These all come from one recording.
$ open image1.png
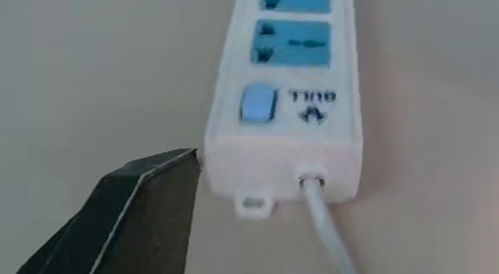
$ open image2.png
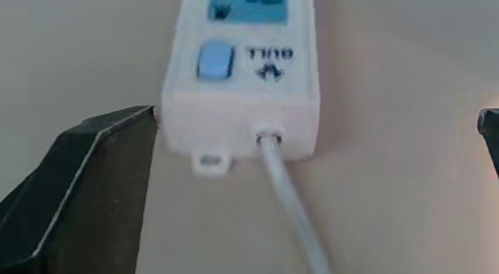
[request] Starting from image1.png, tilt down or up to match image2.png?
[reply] down
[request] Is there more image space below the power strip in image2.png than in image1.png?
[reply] yes
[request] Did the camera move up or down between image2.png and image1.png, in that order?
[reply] up
